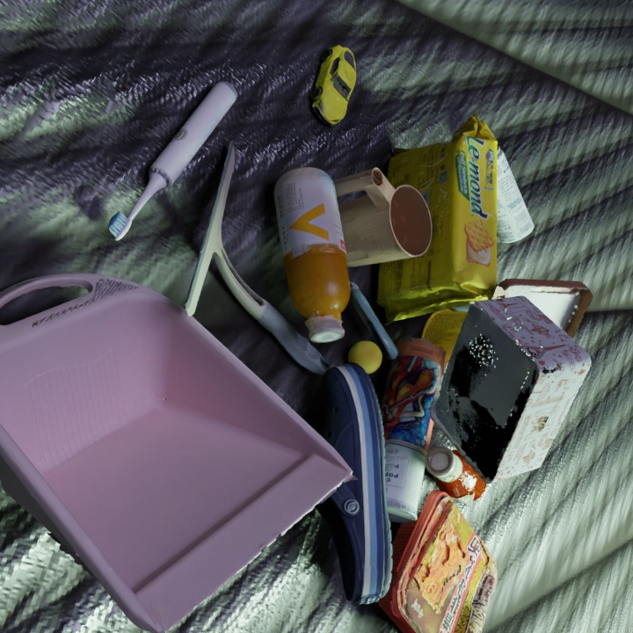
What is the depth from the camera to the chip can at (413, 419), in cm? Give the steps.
Edge pixels: (423, 338), (390, 519)
Real span across the view ≈ 22.3 cm
Apparent span = √((423 - 390)² + (519 - 338)²) = 184 px
Focal length ≈ 810 px
Depth = focal length · real span / apparent span = 810 · 22.3 / 184 = 98.2 cm
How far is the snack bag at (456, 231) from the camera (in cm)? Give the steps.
Edge pixels: (468, 118), (465, 307)
Real span across the view ≈ 23.5 cm
Apparent span = √((468 - 465)² + (307 - 118)²) = 189 px
Depth = focal length · real span / apparent span = 810 · 23.5 / 189 = 100.7 cm
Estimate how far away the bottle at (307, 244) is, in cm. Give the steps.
Edge pixels: (302, 167), (329, 342)
Real span across the view ≈ 19.0 cm
Apparent span = √((329 - 302)² + (342 - 167)²) = 177 px
Depth = focal length · real span / apparent span = 810 · 19.0 / 177 = 86.9 cm
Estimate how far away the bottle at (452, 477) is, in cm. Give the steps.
Edge pixels: (430, 449), (477, 499)
Real span across the view ≈ 8.5 cm
Apparent span = √((477 - 430)² + (499 - 449)²) = 69 px
Depth = focal length · real span / apparent span = 810 · 8.5 / 69 = 99.8 cm
